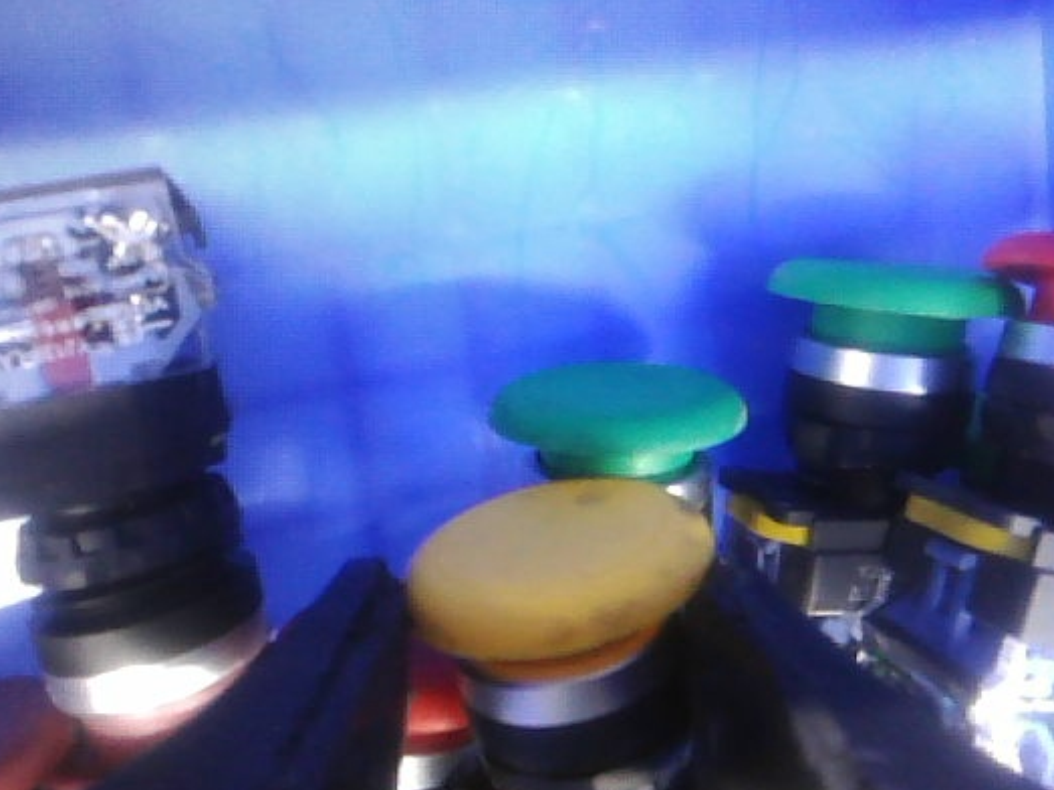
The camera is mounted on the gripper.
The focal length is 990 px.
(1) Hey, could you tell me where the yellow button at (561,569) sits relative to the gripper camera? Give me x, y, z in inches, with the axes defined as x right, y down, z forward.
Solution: (0.1, 0.7, 4.3)
